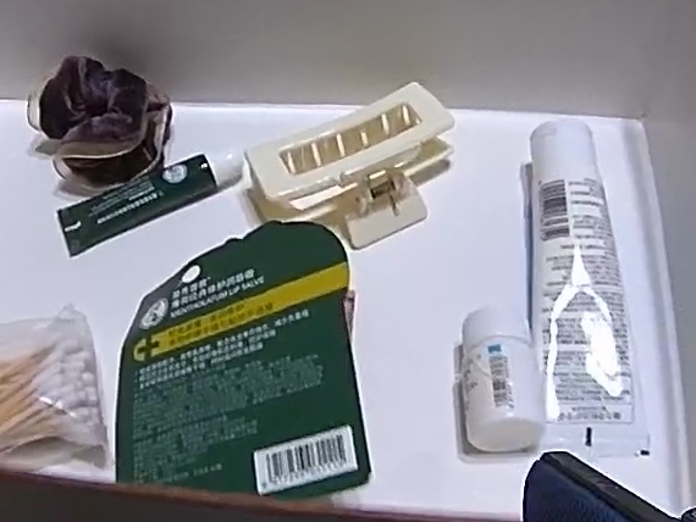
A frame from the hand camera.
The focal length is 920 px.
Reading the image line by line, starting at the top like a page of text, which of the small white bottle near (498, 382) or the slim green tube near (144, 205) comes earlier?
Answer:
The slim green tube.
Which side of the small white bottle near (498, 382), left or right in the image, would need padding to protect it from a sideways knock against the dark green lip-salve card near (242, 376)?
Answer:
Left.
Suppose the image is mirrored top-to-bottom; is the purple scrunchie then positioned higher in it than the long white tube near (584, 303)?
Answer:
No.
In the camera image, which way should you not move to go from the slim green tube near (144, 205) toward the small white bottle near (498, 382), right or left?
Answer:
Left.
If the purple scrunchie shifted slightly left in the frame, would the horizontal distance between the purple scrunchie and the long white tube near (584, 303) shrink?
Answer:
No.
